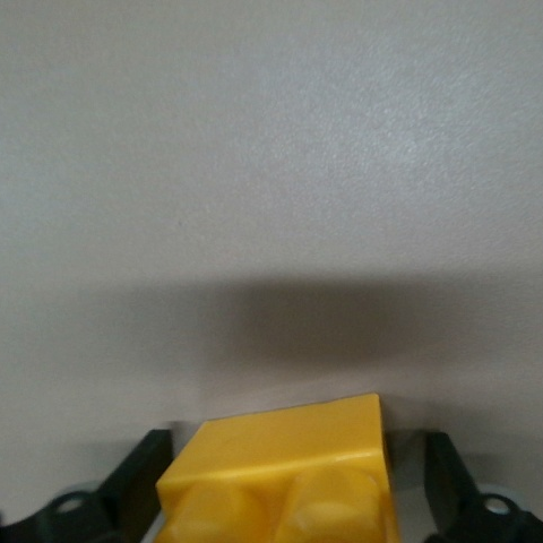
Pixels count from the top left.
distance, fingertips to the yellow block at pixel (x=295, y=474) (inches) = 2
